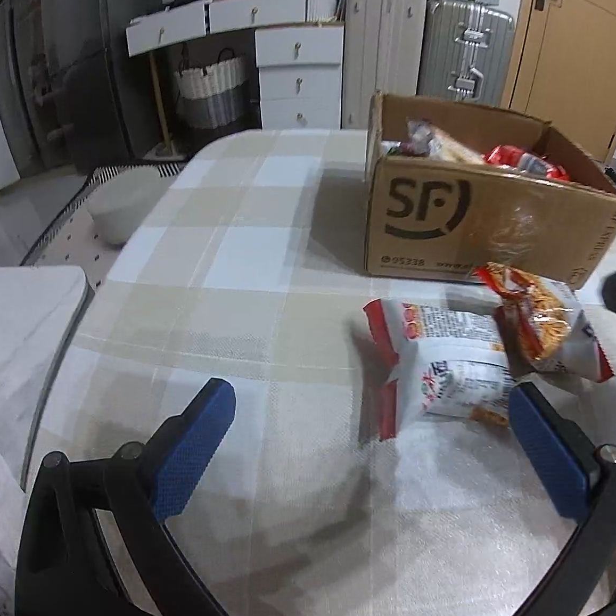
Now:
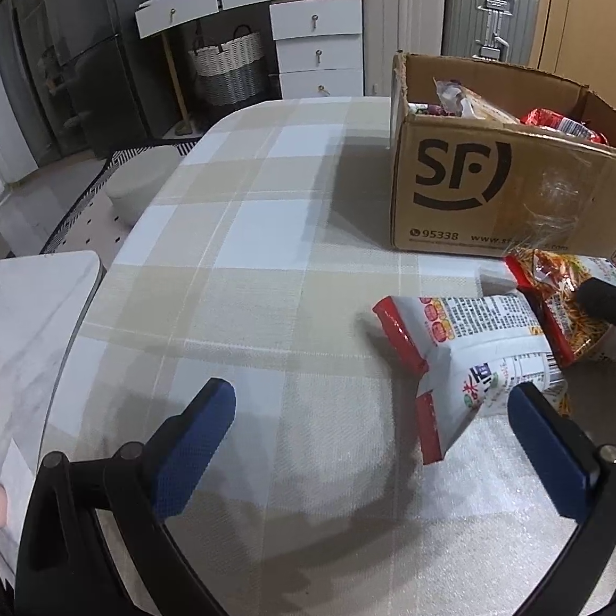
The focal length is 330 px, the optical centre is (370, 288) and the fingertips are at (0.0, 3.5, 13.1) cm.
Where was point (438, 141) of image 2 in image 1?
[407, 179]
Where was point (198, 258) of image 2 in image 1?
[188, 278]
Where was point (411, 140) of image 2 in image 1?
[383, 178]
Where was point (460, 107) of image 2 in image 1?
[428, 147]
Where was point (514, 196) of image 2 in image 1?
[474, 226]
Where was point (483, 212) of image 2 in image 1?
[446, 241]
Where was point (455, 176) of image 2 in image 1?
[421, 209]
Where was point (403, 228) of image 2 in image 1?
[376, 255]
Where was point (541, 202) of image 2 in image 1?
[499, 231]
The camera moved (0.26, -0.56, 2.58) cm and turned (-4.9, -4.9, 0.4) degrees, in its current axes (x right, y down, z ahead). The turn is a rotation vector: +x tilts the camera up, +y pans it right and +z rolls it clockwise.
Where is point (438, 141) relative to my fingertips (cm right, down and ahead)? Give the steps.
Match in image 1: (407, 179)
Lens distortion: too large to triangulate
Depth ≈ 15.6 cm
Right of the camera ≈ 3.5 cm
Down from the camera ≈ -7.6 cm
From the fingertips = (right, down, depth) - fingertips = (3.5, -7.6, 15.6) - (0.0, 3.5, 13.1) = (3.5, -11.1, 2.5) cm
If I closed now, would that point be between the fingertips? no
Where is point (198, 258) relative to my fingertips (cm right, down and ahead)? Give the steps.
Match in image 1: (188, 278)
Lens distortion: too large to triangulate
Depth ≈ 23.5 cm
Right of the camera ≈ -13.6 cm
Down from the camera ≈ -2.4 cm
From the fingertips = (right, down, depth) - fingertips = (-13.6, -2.4, 23.5) - (0.0, 3.5, 13.1) = (-13.6, -5.9, 10.4) cm
If I closed now, would that point be between the fingertips? no
